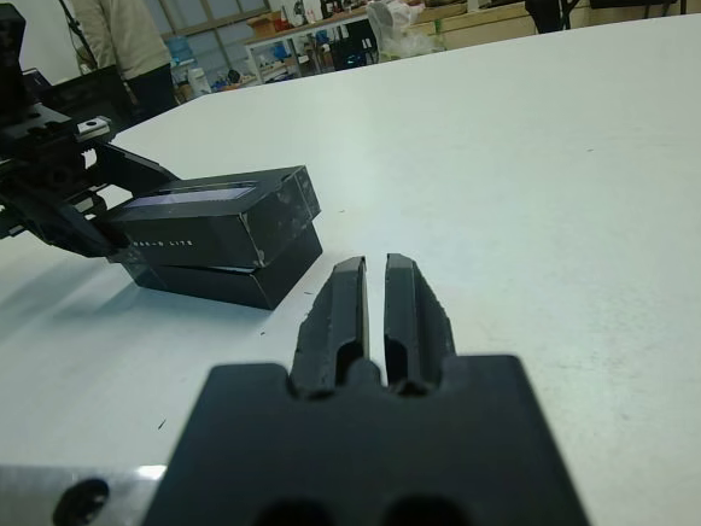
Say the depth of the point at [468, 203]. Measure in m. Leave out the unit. 0.203
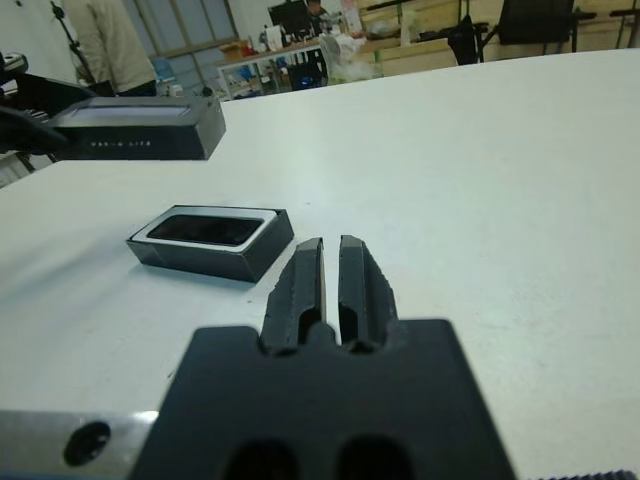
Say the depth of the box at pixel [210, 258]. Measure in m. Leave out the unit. 0.175
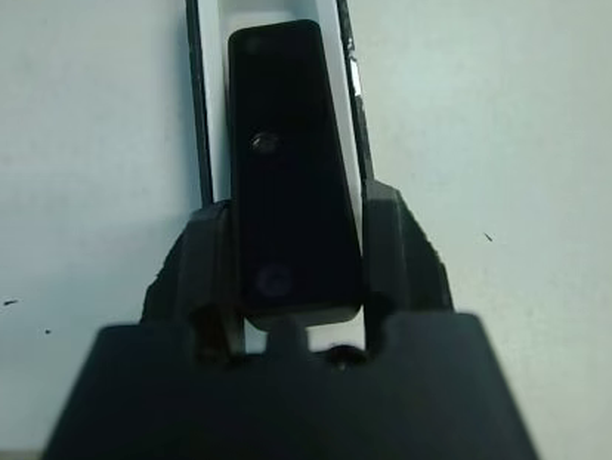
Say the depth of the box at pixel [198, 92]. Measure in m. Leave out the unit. 0.126
